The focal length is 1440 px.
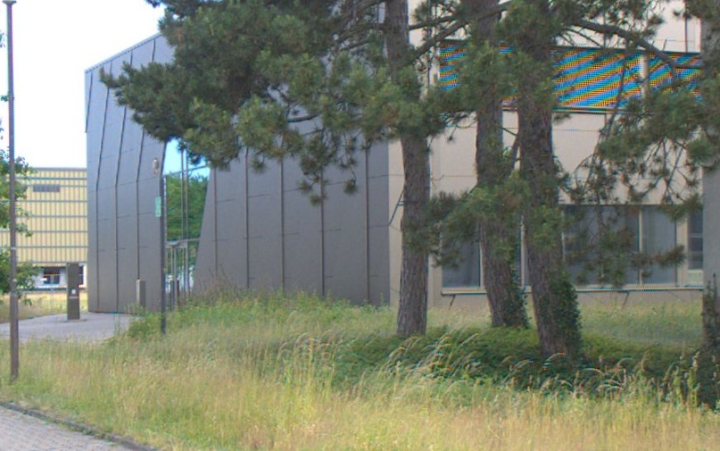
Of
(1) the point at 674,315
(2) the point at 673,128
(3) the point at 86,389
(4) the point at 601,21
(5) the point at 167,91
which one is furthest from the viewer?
(1) the point at 674,315

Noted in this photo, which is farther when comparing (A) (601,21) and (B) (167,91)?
(B) (167,91)

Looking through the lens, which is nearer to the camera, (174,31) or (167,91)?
(174,31)

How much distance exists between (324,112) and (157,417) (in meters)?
6.23

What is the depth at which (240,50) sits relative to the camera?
2000 cm

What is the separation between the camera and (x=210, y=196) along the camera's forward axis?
48.3 meters

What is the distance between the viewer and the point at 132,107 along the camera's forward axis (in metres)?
22.6

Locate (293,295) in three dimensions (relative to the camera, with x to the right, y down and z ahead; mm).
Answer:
(-1701, 1672, 36339)

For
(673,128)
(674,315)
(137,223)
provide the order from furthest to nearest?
(137,223), (674,315), (673,128)

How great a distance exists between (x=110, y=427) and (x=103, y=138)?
46641 mm

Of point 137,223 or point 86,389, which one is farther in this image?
point 137,223

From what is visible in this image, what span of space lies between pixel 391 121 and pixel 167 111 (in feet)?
17.6

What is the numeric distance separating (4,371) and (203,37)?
536cm

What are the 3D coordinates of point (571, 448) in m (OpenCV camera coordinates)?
(1.47, 1.49, 10.17)

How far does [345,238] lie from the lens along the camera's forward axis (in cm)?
3906

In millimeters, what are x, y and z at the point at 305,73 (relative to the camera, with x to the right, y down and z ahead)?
(-721, -1895, 19061)

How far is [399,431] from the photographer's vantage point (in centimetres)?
1058

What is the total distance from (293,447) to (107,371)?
24.3 feet

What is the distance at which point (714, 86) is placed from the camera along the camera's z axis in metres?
18.3

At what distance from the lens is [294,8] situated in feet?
67.5

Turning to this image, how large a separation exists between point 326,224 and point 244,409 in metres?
27.7

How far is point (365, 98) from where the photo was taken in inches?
733

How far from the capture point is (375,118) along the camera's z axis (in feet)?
60.2
